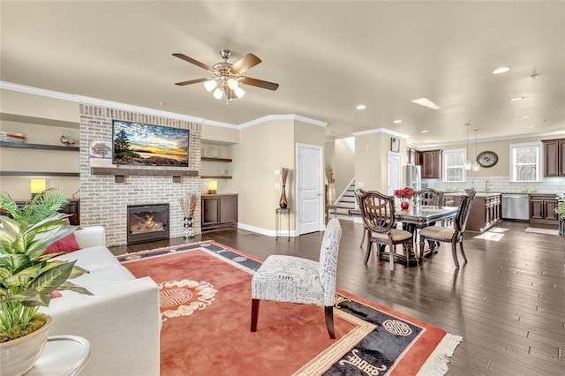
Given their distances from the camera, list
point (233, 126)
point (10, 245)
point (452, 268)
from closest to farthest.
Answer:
point (10, 245) < point (452, 268) < point (233, 126)

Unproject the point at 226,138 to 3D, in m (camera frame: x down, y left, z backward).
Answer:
(-1.28, 1.43, -6.77)

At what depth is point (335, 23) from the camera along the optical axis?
8.38 feet

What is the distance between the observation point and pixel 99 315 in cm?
130

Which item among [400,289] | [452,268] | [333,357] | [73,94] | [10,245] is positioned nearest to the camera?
[10,245]

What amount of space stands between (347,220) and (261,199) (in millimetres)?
3283

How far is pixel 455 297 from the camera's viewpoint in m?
2.81

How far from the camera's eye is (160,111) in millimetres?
5602

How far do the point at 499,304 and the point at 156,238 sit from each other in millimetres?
5668

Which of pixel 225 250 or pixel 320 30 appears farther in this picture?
pixel 225 250

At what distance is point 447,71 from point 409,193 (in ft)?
5.97

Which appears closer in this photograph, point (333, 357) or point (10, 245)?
point (10, 245)

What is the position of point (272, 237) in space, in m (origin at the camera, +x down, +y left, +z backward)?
(1.10, 0.22, -5.85)

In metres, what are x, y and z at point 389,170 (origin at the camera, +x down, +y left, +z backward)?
(-0.50, -3.09, -7.61)

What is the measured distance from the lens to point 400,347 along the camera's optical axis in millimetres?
1942

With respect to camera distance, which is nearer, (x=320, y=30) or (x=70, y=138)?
(x=320, y=30)

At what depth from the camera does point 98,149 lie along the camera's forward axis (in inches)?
195

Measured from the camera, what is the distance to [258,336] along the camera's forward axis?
2.07 meters

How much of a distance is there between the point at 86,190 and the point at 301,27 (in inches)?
185

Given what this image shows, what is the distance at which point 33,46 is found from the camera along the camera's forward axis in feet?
9.75

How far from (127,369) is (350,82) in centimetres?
413

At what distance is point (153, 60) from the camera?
10.8ft

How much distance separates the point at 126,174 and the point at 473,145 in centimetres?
1080
